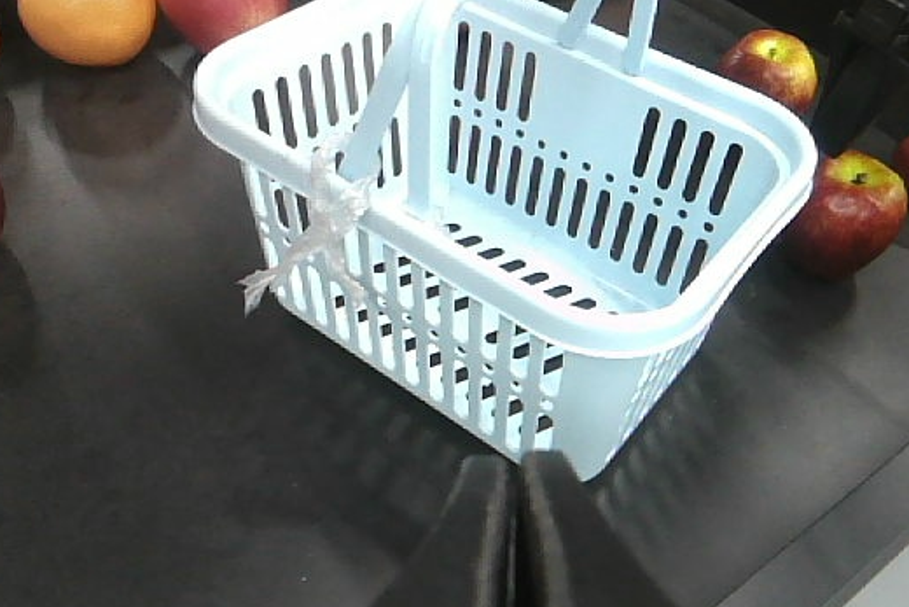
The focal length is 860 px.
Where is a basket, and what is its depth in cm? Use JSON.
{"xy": [575, 188], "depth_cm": 52.0}
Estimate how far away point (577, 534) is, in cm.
9.2
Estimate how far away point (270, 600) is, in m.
0.389
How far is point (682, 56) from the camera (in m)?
0.763
